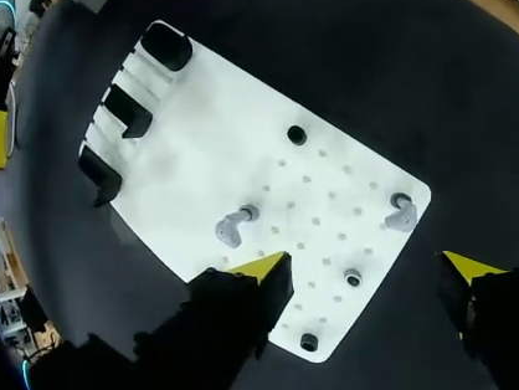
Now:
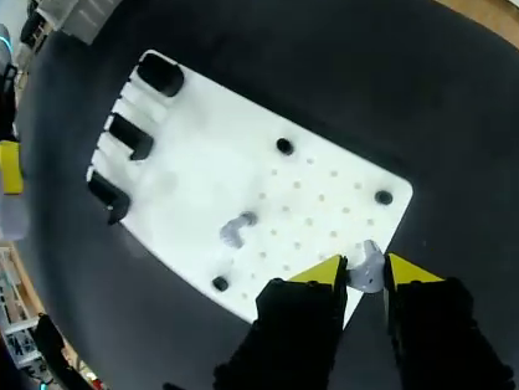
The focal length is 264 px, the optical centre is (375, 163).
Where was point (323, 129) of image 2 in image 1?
[339, 120]
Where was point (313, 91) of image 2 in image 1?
[331, 78]
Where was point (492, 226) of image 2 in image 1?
[506, 238]
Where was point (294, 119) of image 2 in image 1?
[309, 107]
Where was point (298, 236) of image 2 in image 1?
[302, 236]
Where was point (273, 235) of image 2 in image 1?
[275, 233]
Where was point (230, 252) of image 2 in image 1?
[225, 250]
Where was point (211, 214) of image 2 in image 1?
[209, 203]
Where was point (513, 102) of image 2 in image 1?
out of view
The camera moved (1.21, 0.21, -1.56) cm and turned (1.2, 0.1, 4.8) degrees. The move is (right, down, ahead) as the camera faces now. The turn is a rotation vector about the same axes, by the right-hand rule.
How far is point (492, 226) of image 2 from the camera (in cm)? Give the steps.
Same point in image 1: (506, 238)
Lens distortion: too large to triangulate
Depth ≈ 20.7 cm
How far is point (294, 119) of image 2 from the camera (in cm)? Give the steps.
Same point in image 1: (309, 107)
Lens distortion: small
With the camera's turn undone = (309, 107) rotated by (-1.2, -0.1, -4.8) degrees = (305, 118)
Parallax in x = 305 - 294 = 11 px
Pixels from centre = 305 - 375 = -70 px
Depth = (focal length × move right - pixels from centre × move ahead) / parallax = (264 × 1.21 - (-70) × (-1.56)) / 11 = (319.44 - 109.2) / 11 = 210.24 / 11 = 19.1 cm
